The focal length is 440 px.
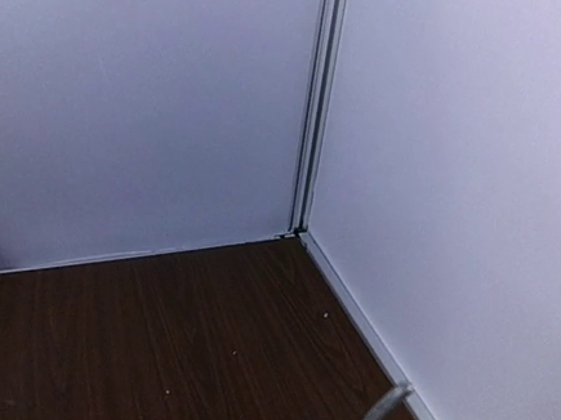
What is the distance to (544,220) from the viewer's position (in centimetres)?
35.3

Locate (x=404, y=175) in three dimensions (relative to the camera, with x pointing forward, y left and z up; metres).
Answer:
(0.556, -0.161, 0.045)

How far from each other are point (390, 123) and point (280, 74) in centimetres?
22.7

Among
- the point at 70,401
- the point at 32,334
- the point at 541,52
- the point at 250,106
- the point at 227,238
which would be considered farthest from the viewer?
the point at 227,238

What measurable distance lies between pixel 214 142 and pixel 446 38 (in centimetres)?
42.0

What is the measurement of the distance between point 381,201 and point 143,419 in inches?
16.99

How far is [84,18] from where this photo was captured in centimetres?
54.2

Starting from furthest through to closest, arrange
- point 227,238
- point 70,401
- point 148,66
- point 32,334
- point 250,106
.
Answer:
point 227,238
point 250,106
point 148,66
point 32,334
point 70,401

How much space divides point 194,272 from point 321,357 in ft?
0.828

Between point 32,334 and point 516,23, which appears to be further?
point 32,334

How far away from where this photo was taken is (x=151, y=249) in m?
0.802

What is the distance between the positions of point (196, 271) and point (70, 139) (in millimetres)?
296

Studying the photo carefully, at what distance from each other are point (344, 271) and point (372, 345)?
0.158 metres

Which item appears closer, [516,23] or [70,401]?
[516,23]

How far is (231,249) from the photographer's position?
76.4 cm

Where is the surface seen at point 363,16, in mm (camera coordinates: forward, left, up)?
(603, -120, 290)

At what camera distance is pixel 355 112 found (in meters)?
0.656

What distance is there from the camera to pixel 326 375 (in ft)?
1.841

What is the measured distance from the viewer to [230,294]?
67.4cm

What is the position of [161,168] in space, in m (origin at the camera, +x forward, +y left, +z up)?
(0.721, 0.201, 0.070)

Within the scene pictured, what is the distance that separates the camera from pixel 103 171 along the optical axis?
683mm

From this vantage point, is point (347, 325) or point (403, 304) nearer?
point (403, 304)

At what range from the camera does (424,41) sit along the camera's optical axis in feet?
1.588
